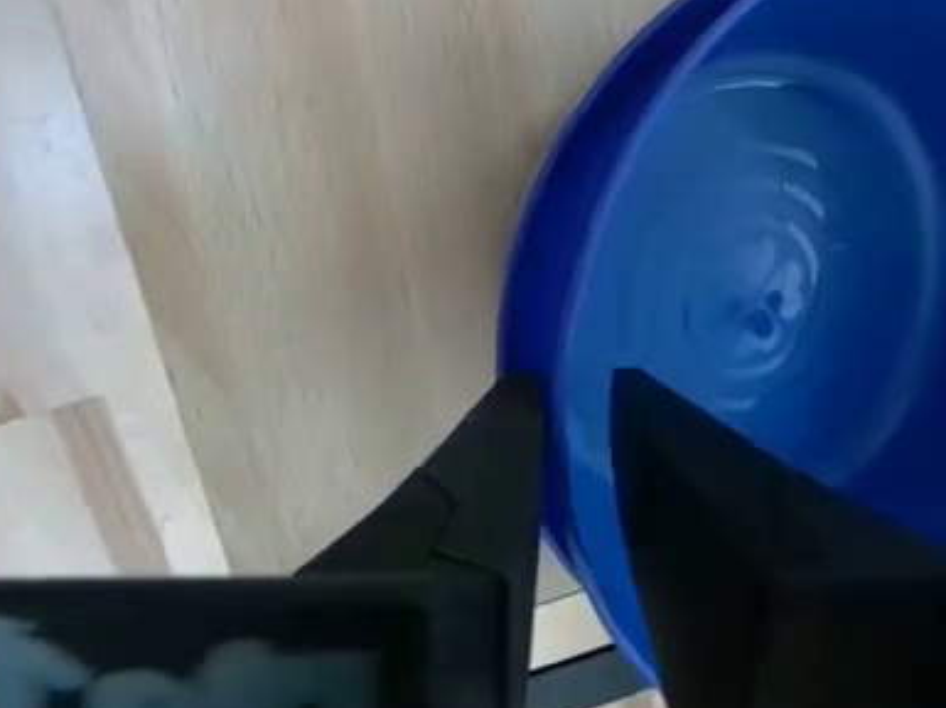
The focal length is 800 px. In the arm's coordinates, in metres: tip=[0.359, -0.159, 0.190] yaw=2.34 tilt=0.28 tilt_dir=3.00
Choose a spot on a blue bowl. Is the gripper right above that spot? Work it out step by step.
Blue bowl: at (871, 227)
Where the gripper would land: (506, 321)
Offset right in the picture ≈ 0.071 m
Offset up in the picture ≈ 0.020 m
Picture right, in the arm's axes = (cos(yaw), sin(yaw)) = (cos(2.34), sin(2.34)) = (-0.696, 0.718)
Picture up, in the arm's axes = (-sin(yaw), cos(yaw)) = (-0.718, -0.696)
Move = offset right × picture right + offset up × picture up = 0.071 × (-0.696, 0.718) + 0.020 × (-0.718, -0.696) = (-0.064, 0.037) m
Target = tip + move = (0.359, -0.159) + (-0.064, 0.037) = (0.295, -0.122) m
Length of the move = √((-0.064)² + 0.037²) = 0.074 m
Lined up (within 0.02 m)? 0.074 ≥ 0.02, so no
